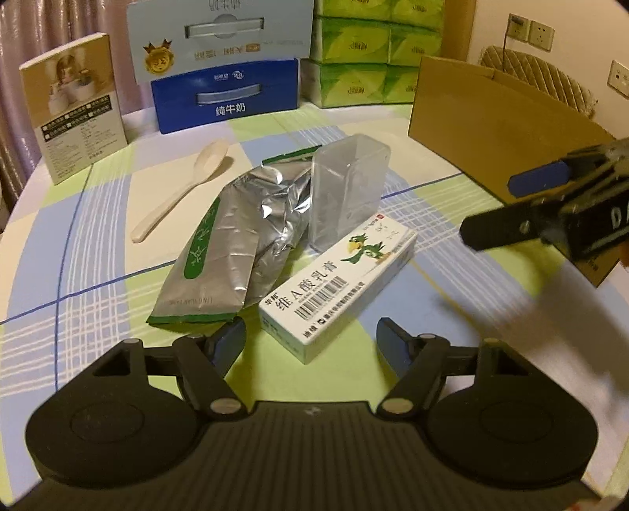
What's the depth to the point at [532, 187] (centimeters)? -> 17.7 centimeters.
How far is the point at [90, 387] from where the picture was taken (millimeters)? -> 54 millimeters.
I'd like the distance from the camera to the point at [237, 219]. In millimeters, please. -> 185 millimeters.
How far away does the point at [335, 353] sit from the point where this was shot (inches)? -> 6.6 inches.
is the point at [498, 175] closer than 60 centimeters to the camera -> Yes.
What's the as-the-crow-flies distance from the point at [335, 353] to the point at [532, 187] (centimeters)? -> 19.2 centimeters.
